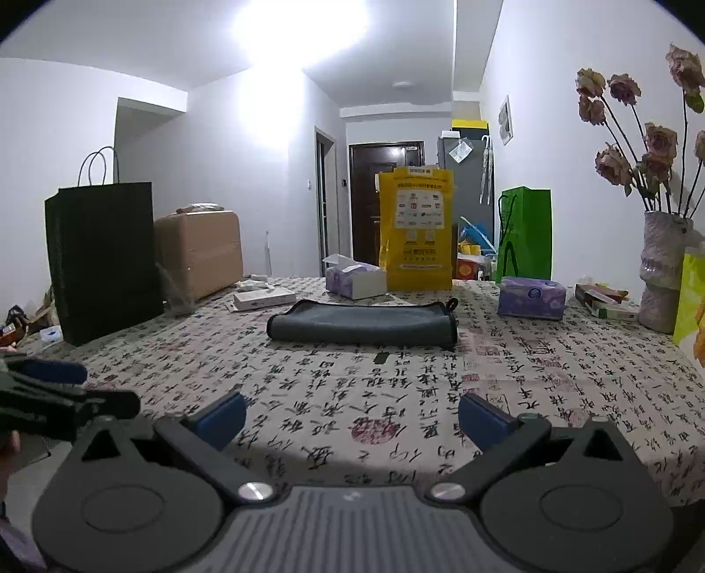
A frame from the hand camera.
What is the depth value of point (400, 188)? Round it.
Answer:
The depth is 72cm.
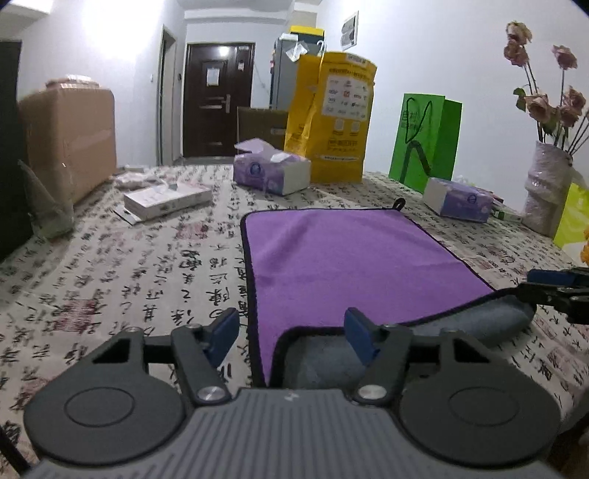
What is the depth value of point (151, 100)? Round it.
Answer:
The depth is 261cm.
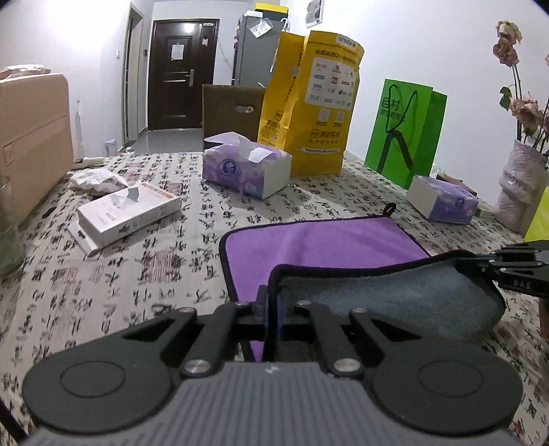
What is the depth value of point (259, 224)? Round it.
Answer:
The depth is 35cm.
